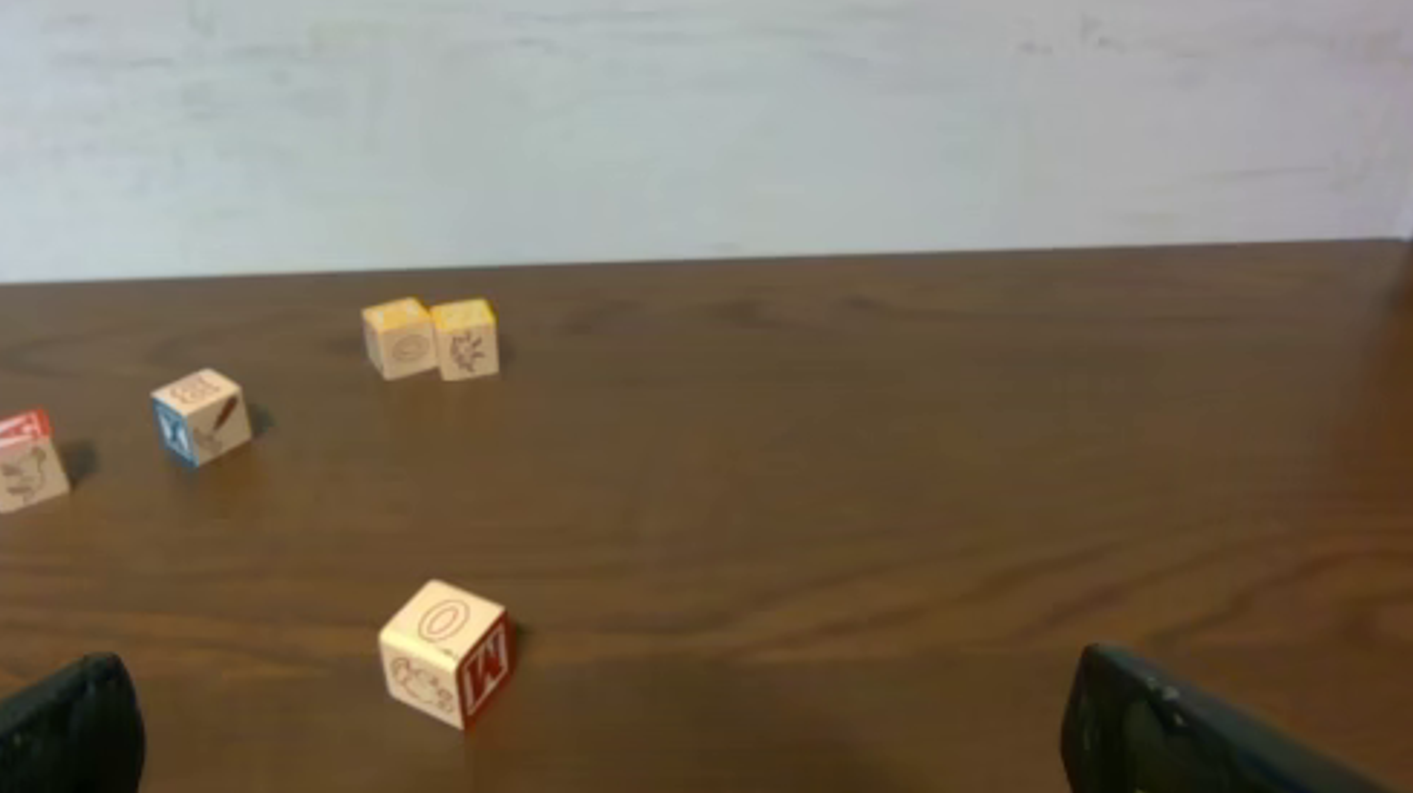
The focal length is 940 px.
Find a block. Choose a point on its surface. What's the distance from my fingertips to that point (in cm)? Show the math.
Where the fingertips would meet: pixel (581, 732), depth ≈ 9.5 cm
Block: pixel (448, 638), depth ≈ 29.0 cm
Forward = object depth − fingertip depth = 29.0 − 9.5 = 19.5 cm
Right of the fingertips ≈ -4.2 cm
Down from the fingertips ≈ 4.3 cm
Total distance = √(forward² + right² + down²) = √(19.5² + (-4.2)² + 4.3²) = 20.4 cm
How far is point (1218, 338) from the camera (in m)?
0.49
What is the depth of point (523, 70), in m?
0.54
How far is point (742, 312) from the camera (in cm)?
53.7
